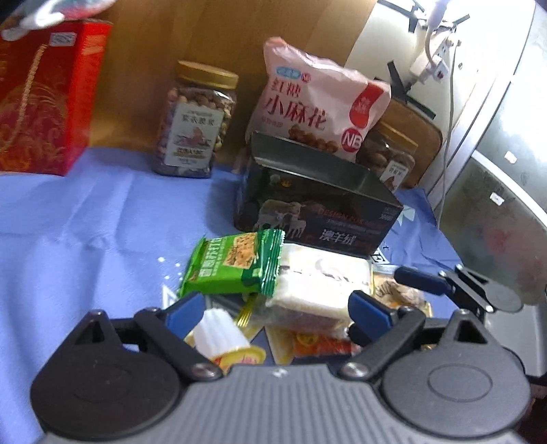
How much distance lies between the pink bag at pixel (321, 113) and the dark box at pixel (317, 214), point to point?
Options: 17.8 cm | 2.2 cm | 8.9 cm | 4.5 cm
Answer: 17.8 cm
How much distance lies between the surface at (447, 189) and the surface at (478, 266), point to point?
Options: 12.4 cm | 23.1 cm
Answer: 23.1 cm
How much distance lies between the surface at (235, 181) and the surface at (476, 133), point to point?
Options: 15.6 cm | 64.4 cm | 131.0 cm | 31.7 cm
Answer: 64.4 cm
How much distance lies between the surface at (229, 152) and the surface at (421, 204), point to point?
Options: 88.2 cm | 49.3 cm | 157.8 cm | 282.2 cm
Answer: 49.3 cm
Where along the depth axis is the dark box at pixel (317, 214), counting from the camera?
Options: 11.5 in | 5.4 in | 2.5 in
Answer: 11.5 in
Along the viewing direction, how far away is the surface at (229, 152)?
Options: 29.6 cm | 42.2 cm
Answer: 42.2 cm
